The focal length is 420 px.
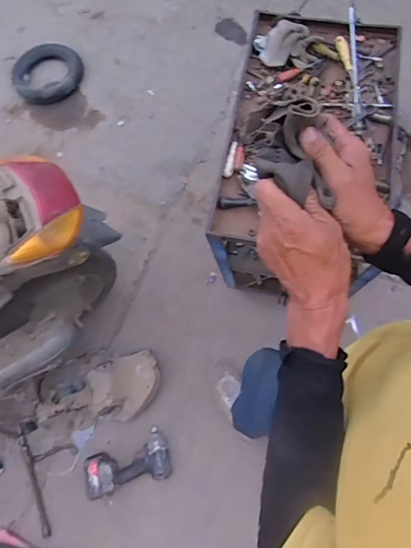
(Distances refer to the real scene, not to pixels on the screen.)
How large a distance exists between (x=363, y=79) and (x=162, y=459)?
1.240 m

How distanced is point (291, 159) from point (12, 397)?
3.972 feet

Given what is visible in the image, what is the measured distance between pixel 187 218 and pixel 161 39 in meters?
0.858

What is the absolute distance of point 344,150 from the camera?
1.259 ft

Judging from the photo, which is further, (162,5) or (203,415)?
(162,5)

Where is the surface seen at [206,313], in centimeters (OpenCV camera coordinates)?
(1.3, 12.6, 154.1)

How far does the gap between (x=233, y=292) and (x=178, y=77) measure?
0.965 metres

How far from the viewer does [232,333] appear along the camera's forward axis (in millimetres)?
1506

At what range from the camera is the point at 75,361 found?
1.510 meters

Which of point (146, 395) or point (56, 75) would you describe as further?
point (56, 75)

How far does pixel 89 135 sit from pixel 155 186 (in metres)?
0.394

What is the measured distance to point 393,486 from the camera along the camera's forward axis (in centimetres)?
28.1

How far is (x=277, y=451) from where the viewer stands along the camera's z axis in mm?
407

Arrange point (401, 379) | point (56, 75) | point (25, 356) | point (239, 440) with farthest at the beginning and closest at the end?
point (56, 75)
point (239, 440)
point (25, 356)
point (401, 379)

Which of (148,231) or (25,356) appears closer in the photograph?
(25,356)

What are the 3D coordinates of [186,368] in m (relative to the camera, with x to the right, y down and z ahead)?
(-0.052, 0.299, 1.490)

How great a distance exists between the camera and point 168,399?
1474 mm

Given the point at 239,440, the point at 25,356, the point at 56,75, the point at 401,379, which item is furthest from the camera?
the point at 56,75

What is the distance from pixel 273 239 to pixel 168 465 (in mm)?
1184

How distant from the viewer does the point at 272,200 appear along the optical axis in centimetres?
37.6

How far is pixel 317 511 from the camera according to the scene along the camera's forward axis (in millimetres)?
347

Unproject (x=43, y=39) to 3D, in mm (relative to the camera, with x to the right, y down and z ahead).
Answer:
(-744, -1093, 1868)

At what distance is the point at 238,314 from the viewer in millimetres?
1535
